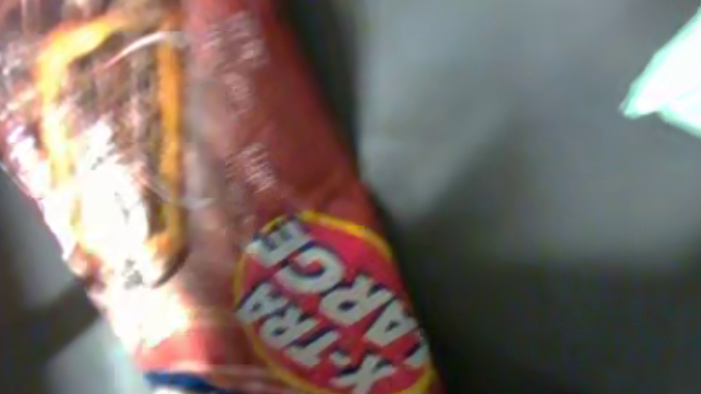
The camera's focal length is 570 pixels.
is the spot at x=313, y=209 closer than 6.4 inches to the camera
yes
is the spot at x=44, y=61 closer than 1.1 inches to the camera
no
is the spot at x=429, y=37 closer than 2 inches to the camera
no
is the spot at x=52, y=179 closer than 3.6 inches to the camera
yes
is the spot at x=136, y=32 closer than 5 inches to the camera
yes
